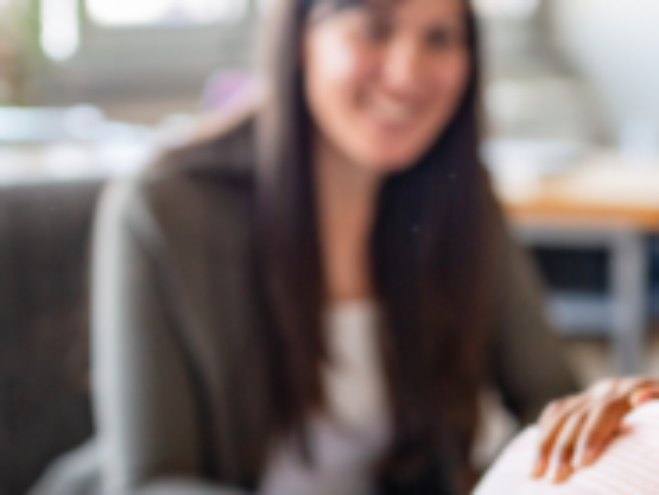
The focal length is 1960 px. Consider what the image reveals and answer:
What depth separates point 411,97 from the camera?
1914mm

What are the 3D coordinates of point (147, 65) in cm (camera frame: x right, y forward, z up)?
(-40, 444, 40)

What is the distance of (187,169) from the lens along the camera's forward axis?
6.38ft

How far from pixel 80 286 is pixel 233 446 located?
31 cm

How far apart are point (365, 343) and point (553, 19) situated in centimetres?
384

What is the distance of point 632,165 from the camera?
401 centimetres

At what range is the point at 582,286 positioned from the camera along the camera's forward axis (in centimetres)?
373

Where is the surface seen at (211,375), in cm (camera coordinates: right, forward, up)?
(-11, 188, -12)

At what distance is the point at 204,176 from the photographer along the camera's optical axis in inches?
76.8

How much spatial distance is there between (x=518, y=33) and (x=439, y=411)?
3746mm

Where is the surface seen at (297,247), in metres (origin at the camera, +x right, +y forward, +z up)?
(-0.03, 1.93, 0.00)

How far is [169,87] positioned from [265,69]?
252cm

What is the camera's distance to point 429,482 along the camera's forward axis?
6.39ft

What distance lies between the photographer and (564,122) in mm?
4994

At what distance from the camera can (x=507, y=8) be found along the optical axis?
5639 mm

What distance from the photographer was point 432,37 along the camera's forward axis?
1.91m

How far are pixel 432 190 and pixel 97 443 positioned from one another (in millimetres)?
424
